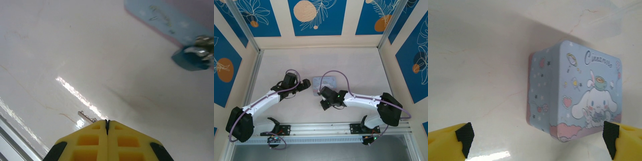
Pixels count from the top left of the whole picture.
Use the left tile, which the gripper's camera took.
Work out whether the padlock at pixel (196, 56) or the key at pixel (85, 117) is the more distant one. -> The more distant is the key.
